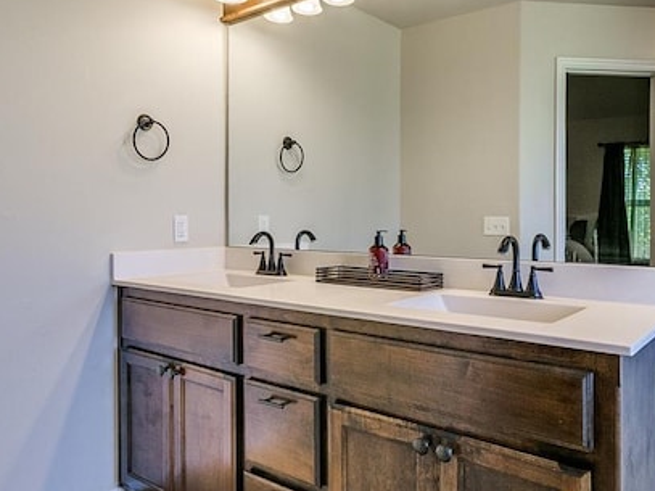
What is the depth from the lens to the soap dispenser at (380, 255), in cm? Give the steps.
Opposite edges: (377, 230), (381, 275)
Real size across the view: about 16.0 cm
Size in the image = sqrt((381 - 377)^2 + (275 - 230)^2) = 45 px
Focal length: about 570 px
Depth = focal length * real size / size in the image = 570 * 16.0 / 45 = 202.7 cm
